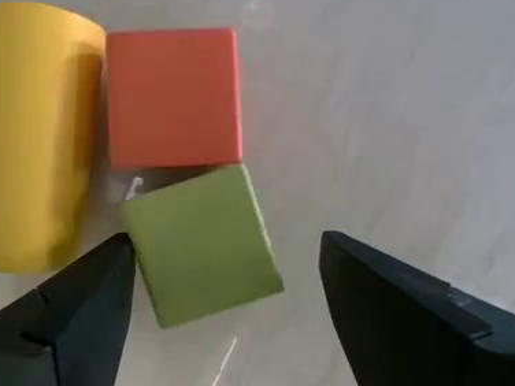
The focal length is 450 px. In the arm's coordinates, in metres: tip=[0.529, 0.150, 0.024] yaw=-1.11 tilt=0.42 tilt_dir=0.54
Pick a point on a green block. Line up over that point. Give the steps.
Green block: at (202, 244)
Going straight down, the gripper lands at: (239, 255)
Offset right in the image ≈ -0.008 m
Offset up in the image ≈ 0.004 m
Image right, in the arm's axes = (cos(yaw), sin(yaw)) = (cos(-1.11), sin(-1.11)) = (0.445, -0.896)
Image up, in the arm's axes = (-sin(yaw), cos(yaw)) = (0.896, 0.445)
Move = offset right * image right + offset up * image up = -0.008 * (0.445, -0.896) + 0.004 * (0.896, 0.445) = (0.000, 0.009) m
New position = tip + move = (0.529, 0.150) + (0.000, 0.009) = (0.529, 0.159) m
Distance to move = sqrt(0.000^2 + 0.009^2) = 0.009 m
Lined up to begin with (within 0.02 m)? 0.009 < 0.02, so yes
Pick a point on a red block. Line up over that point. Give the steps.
Red block: at (171, 95)
Going straight down, the gripper lands at: (239, 255)
Offset right in the image ≈ -0.015 m
Offset up in the image ≈ 0.035 m
Image right, in the arm's axes = (cos(yaw), sin(yaw)) = (cos(-1.11), sin(-1.11)) = (0.445, -0.896)
Image up, in the arm's axes = (-sin(yaw), cos(yaw)) = (0.896, 0.445)
Move = offset right * image right + offset up * image up = -0.015 * (0.445, -0.896) + 0.035 * (0.896, 0.445) = (0.025, 0.029) m
New position = tip + move = (0.529, 0.150) + (0.025, 0.029) = (0.554, 0.179) m
Distance to move = sqrt(0.025^2 + 0.029^2) = 0.038 m
Lined up to begin with (within 0.02 m)? 0.038 >= 0.02, so no
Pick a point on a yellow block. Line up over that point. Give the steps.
Yellow block: at (28, 137)
Going straight down, the gripper lands at: (239, 255)
Offset right in the image ≈ -0.047 m
Offset up in the image ≈ 0.027 m
Image right, in the arm's axes = (cos(yaw), sin(yaw)) = (cos(-1.11), sin(-1.11)) = (0.445, -0.896)
Image up, in the arm's axes = (-sin(yaw), cos(yaw)) = (0.896, 0.445)
Move = offset right * image right + offset up * image up = -0.047 * (0.445, -0.896) + 0.027 * (0.896, 0.445) = (0.003, 0.054) m
New position = tip + move = (0.529, 0.150) + (0.003, 0.054) = (0.532, 0.204) m
Distance to move = sqrt(0.003^2 + 0.054^2) = 0.054 m
Lined up to begin with (within 0.02 m)? 0.054 >= 0.02, so no
